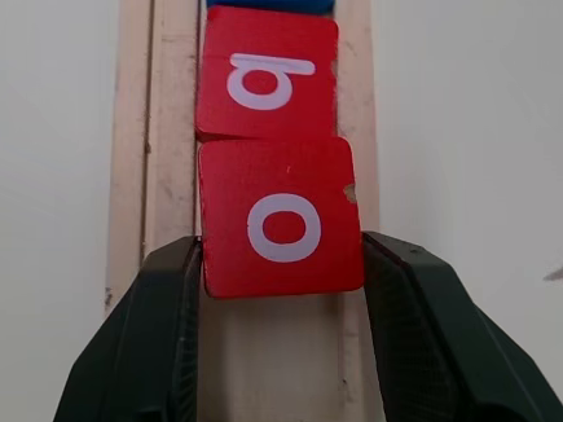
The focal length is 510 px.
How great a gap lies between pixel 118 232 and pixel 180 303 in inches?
1.84

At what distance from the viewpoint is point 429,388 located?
71 millimetres

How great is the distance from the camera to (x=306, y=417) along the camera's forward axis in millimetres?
109

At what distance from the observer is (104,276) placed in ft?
0.37

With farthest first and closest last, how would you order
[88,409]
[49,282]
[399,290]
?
[49,282], [399,290], [88,409]

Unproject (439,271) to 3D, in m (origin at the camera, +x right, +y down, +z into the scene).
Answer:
(0.024, 0.009, 0.079)

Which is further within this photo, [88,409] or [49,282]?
[49,282]

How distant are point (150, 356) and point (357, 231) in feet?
0.16

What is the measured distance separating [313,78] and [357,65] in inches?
0.82

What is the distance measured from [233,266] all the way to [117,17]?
7.1 centimetres

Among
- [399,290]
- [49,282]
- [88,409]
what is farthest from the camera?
[49,282]

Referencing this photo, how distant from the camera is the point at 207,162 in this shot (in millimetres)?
98

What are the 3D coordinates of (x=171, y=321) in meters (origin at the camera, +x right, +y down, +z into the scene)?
(-0.015, 0.015, 0.069)

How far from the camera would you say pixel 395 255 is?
3.42 inches

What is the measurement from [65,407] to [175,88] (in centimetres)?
7.7

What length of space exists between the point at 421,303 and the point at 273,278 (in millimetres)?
29

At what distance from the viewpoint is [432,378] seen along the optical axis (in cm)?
6.9

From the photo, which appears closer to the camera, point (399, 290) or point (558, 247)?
point (399, 290)

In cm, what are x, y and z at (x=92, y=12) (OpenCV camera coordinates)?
(-4.7, -4.9, 12.1)

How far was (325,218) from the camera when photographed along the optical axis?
0.10 meters

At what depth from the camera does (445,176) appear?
12.8cm

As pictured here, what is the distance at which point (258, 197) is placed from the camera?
97 mm
